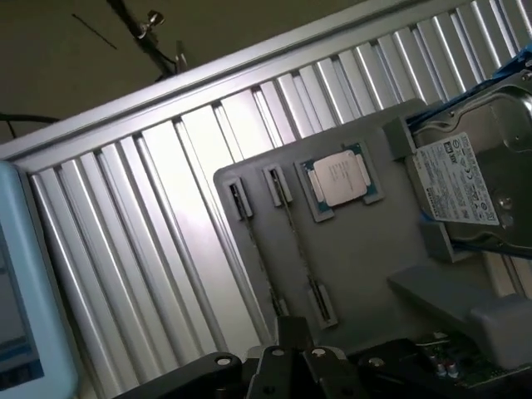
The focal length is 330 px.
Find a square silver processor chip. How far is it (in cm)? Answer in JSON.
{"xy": [341, 179], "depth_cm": 28.4}
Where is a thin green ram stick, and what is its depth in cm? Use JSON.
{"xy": [298, 249], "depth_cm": 29.5}
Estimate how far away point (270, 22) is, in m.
1.185
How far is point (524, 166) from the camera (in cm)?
16.7
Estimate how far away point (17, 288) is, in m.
0.268
